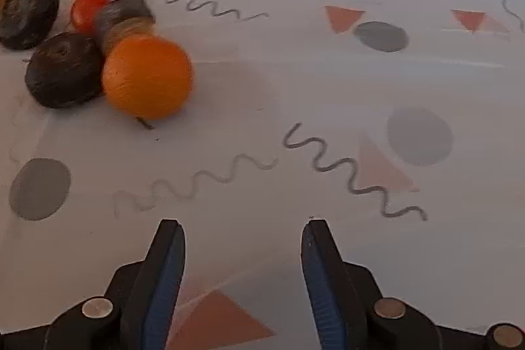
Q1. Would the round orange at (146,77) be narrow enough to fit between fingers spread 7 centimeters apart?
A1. yep

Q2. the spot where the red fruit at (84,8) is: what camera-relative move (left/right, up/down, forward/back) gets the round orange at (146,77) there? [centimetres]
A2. left: 4.9 centimeters, up: 4.5 centimeters, forward: 4.6 centimeters

